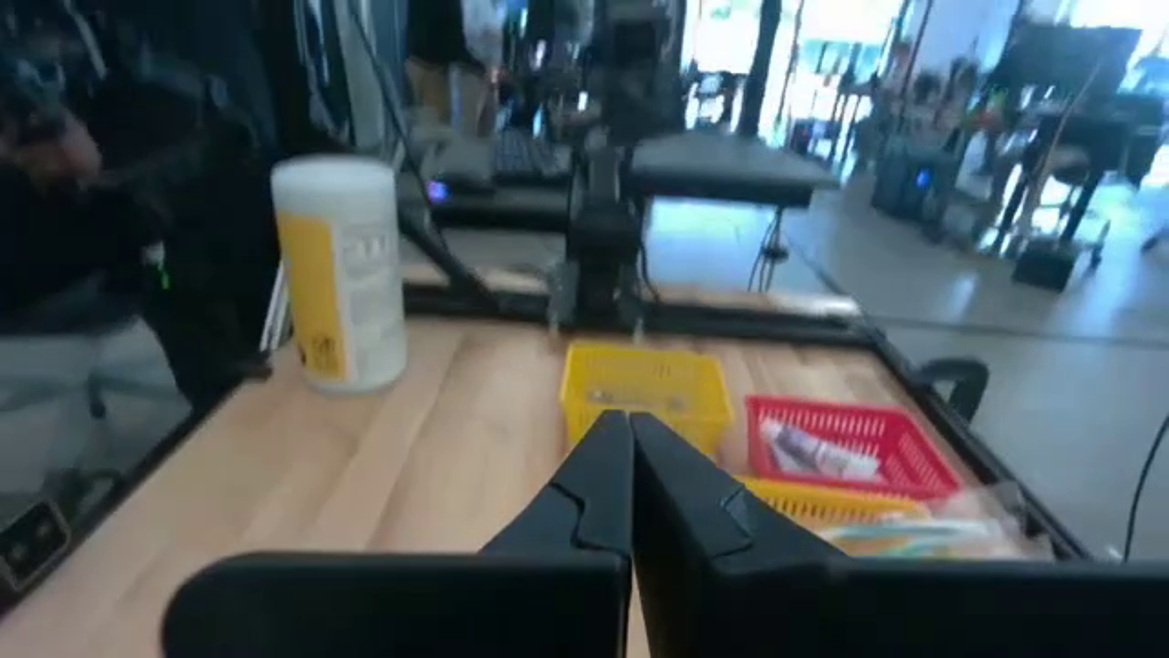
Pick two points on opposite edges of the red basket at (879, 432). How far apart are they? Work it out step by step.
Physical size ≈ 15.6 cm
Edge pixels: (750, 432), (943, 460)
Apparent size = √((943 - 750)² + (460 - 432)²) = 195 px
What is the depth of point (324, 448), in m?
0.519
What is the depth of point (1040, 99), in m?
3.722
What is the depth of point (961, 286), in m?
3.490
